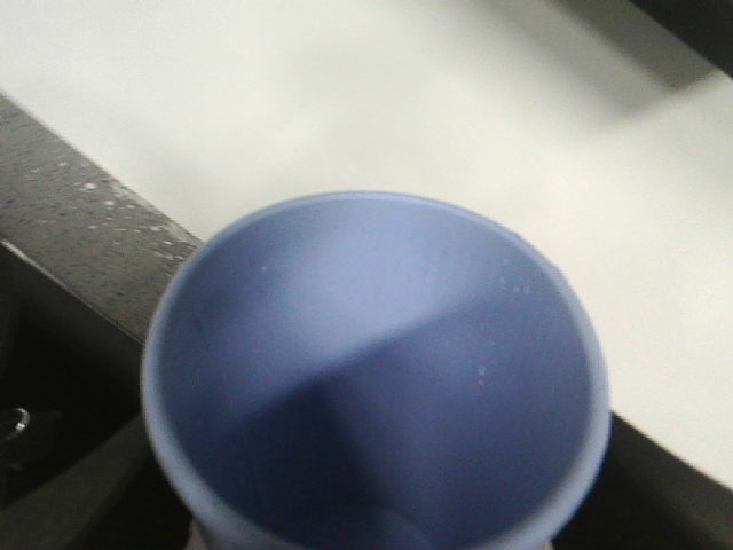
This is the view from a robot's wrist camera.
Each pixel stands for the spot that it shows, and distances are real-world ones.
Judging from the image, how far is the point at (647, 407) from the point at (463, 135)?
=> 9 inches
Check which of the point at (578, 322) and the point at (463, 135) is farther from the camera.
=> the point at (463, 135)
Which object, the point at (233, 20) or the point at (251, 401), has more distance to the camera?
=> the point at (233, 20)
